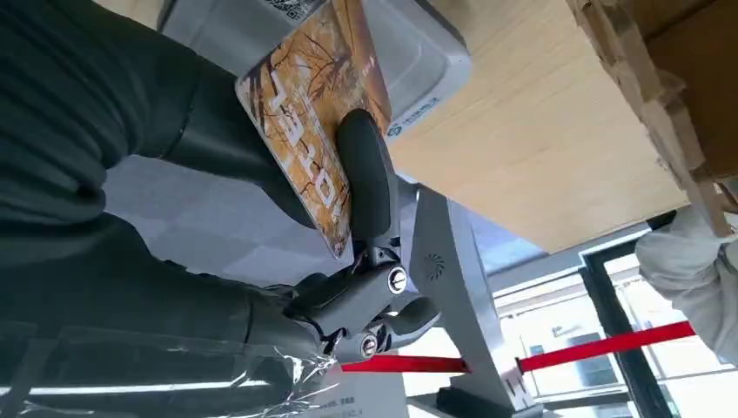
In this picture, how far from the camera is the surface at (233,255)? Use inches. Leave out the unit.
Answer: 92
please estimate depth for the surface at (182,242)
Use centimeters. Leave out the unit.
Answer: 208
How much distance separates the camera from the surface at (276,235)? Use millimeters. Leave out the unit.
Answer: 2144
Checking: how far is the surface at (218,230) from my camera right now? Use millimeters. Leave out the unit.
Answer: 2002
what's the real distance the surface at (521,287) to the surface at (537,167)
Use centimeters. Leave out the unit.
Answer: 344
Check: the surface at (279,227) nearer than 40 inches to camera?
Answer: No.
